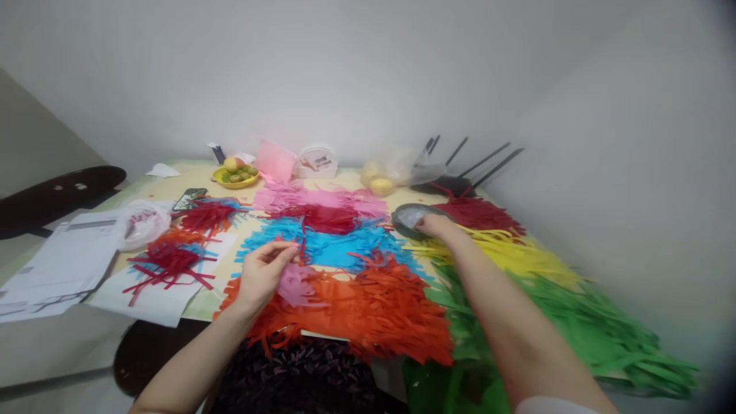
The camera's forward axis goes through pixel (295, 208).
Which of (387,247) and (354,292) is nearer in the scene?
(354,292)

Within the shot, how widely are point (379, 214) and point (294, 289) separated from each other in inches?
17.42

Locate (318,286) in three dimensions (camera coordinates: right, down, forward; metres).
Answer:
(0.053, 0.240, 0.423)

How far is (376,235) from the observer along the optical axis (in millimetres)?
478

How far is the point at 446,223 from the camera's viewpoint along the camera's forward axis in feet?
1.363

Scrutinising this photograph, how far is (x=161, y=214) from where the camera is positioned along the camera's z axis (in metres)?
0.532

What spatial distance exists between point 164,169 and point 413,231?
1043mm

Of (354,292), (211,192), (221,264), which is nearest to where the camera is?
(354,292)

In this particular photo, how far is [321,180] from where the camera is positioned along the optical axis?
783mm

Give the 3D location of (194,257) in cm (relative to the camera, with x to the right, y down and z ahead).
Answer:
(-25.0, 16.1, 45.1)

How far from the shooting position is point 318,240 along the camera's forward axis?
0.506 m

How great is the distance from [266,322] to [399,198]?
69.1 cm

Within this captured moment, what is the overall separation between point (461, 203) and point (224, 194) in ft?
2.923

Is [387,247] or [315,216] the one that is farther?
[315,216]

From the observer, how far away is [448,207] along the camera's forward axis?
642 millimetres

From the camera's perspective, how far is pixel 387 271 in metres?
0.431

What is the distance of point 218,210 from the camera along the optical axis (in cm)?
57.6

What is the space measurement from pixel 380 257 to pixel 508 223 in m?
0.506

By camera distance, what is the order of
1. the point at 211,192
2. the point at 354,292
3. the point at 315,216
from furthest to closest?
the point at 211,192 → the point at 315,216 → the point at 354,292

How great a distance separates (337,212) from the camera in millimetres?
602

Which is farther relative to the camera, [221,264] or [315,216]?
[315,216]

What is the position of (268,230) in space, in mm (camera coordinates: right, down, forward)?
(-80, 87, 536)

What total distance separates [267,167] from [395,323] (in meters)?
0.747
